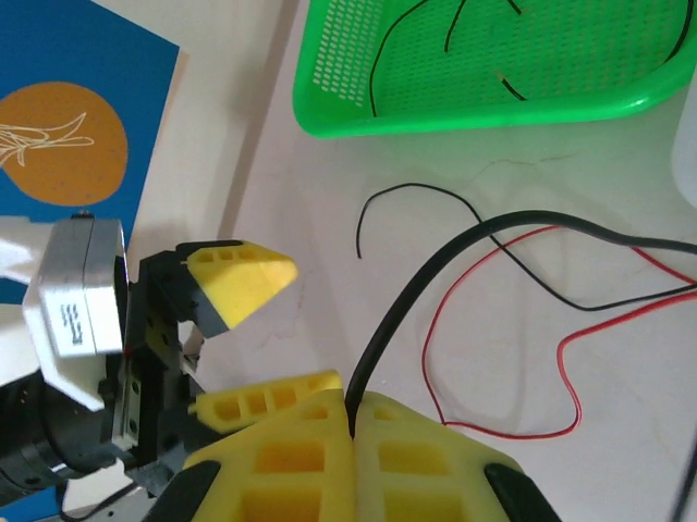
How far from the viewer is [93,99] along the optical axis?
0.571 meters

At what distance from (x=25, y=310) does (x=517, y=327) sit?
13.41 inches

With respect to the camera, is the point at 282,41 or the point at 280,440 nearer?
the point at 280,440

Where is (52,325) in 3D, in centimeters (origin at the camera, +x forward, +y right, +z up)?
(15.2, -10.5, -2.3)

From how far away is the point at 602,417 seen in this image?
0.315 meters

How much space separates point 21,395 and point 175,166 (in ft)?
1.753

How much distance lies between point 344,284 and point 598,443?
0.962 ft

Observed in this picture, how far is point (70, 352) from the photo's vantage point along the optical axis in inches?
6.34

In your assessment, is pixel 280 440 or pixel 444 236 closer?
pixel 280 440

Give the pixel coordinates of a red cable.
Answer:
(566, 382)

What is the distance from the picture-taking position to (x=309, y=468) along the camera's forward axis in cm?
7.3

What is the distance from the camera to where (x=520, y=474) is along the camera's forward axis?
6.1 centimetres

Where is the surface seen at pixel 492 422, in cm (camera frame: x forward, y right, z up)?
(36.9, 12.7, -14.0)

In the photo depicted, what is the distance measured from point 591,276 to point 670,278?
0.050 meters

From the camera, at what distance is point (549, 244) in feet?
1.173

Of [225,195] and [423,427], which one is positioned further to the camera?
[225,195]

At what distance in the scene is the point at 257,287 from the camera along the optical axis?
0.851 ft

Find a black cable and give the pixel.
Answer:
(436,272)

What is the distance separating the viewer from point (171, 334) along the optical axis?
23.3 centimetres
